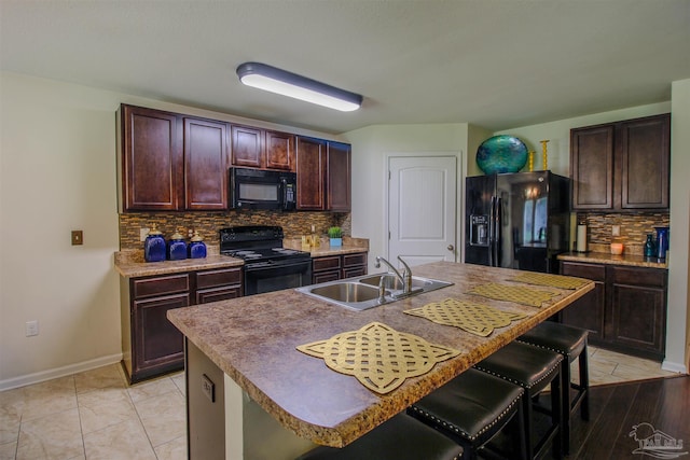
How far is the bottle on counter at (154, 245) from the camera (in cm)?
291.6
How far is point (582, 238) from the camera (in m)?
3.605
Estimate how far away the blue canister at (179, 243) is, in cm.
302.5
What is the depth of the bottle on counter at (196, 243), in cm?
314.6
